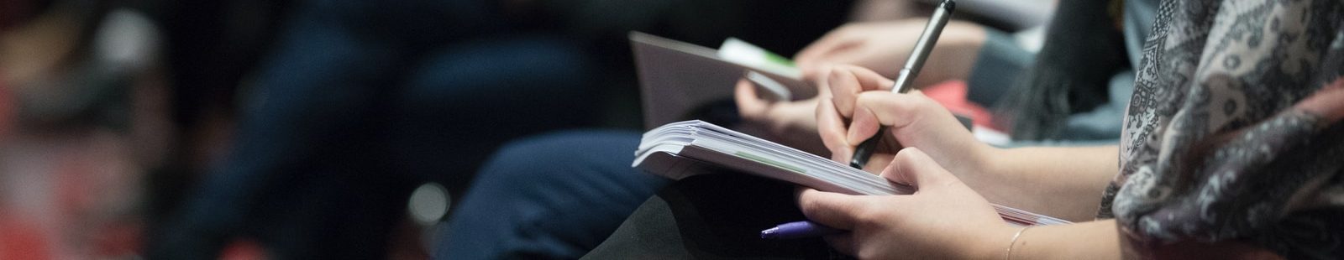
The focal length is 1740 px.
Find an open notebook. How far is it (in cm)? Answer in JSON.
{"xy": [770, 161], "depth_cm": 100.2}
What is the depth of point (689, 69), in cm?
133.9
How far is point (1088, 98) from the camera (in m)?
1.454
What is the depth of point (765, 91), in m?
1.372
